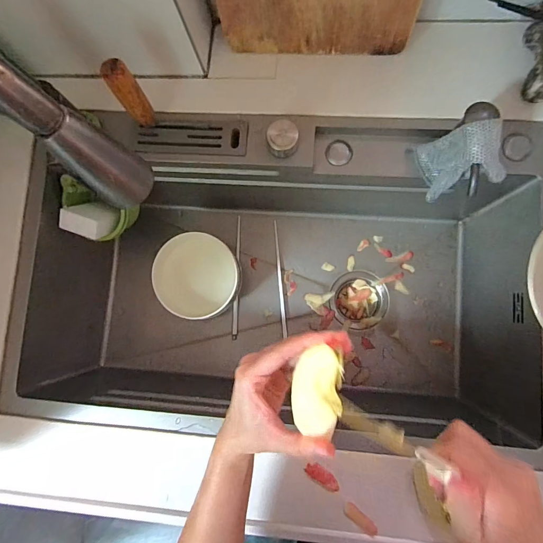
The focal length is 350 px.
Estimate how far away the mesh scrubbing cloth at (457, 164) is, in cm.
43.8
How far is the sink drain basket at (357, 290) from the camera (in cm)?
68.3
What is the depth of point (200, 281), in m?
0.59
